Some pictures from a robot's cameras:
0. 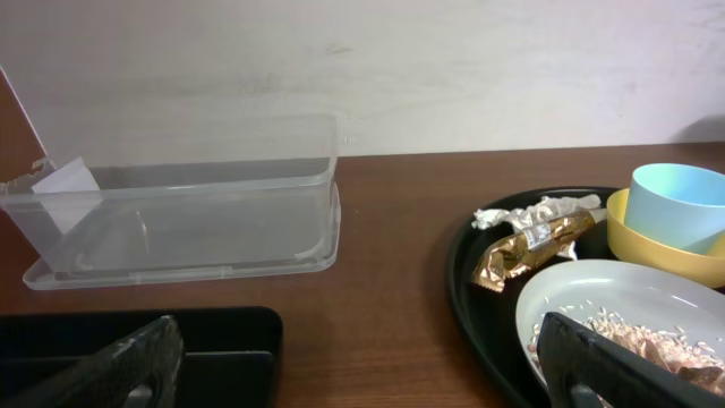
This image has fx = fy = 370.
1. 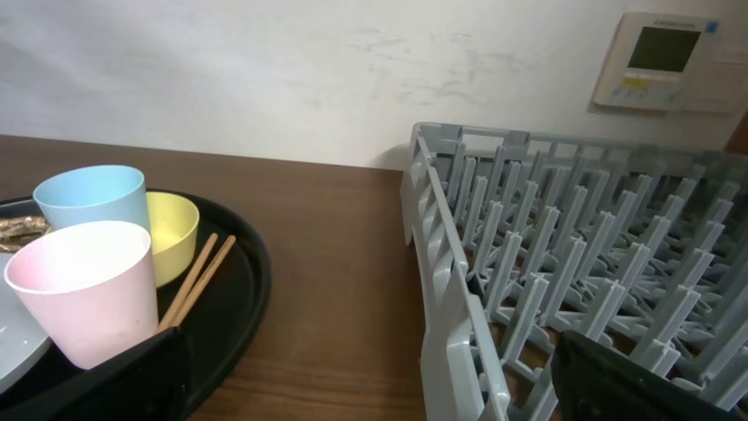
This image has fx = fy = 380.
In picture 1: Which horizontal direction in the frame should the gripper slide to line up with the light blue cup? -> Left
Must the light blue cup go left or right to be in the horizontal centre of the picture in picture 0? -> Left
